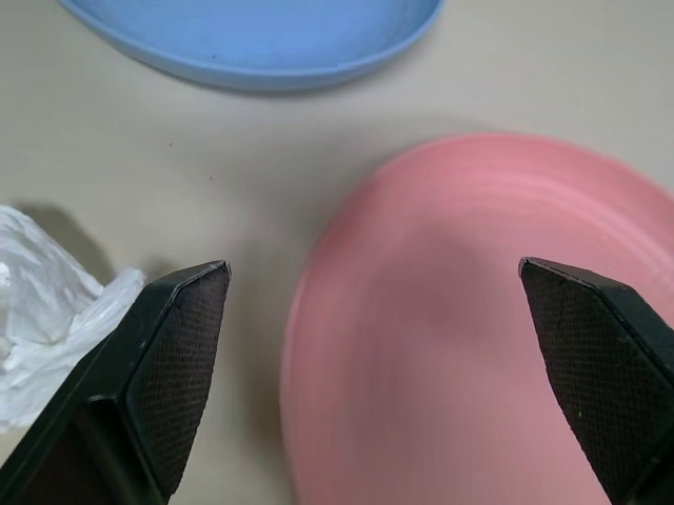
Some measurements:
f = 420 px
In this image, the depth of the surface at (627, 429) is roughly 0.06 m.
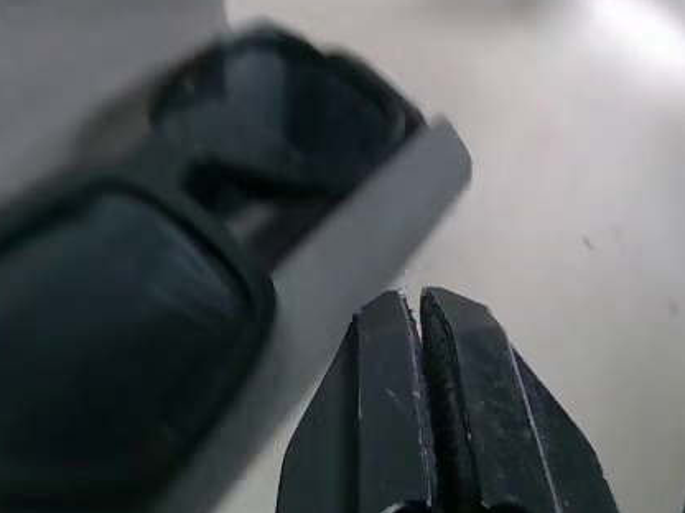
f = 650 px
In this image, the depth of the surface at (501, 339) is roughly 0.08 m.
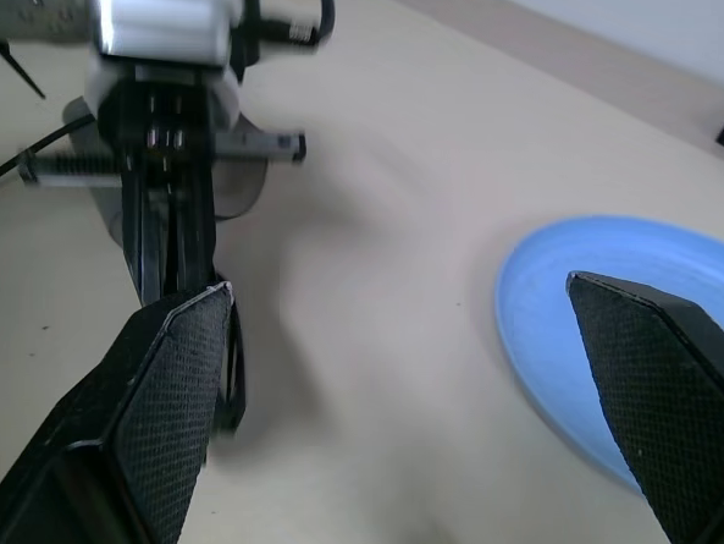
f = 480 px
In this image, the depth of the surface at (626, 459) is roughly 0.08 m.
